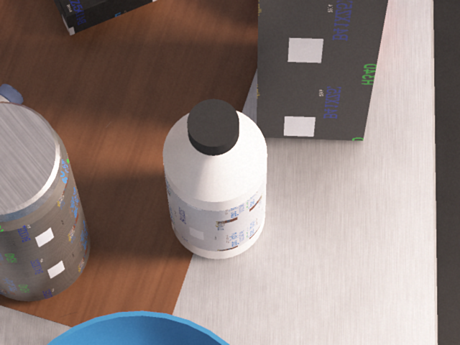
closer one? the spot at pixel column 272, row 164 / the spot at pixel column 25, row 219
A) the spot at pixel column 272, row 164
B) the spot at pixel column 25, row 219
B)
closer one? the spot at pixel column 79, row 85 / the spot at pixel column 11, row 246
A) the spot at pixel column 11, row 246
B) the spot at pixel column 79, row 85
A)
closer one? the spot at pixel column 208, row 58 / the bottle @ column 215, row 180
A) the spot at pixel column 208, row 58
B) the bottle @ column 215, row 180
B)
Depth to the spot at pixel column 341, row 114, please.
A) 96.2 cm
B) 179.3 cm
A)
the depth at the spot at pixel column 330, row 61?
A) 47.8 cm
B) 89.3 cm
B)
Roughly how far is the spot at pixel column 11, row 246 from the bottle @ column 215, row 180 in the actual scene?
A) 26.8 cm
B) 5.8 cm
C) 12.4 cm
C)
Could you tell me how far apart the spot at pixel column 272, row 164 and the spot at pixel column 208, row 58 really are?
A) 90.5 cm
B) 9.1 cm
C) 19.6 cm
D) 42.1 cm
B)
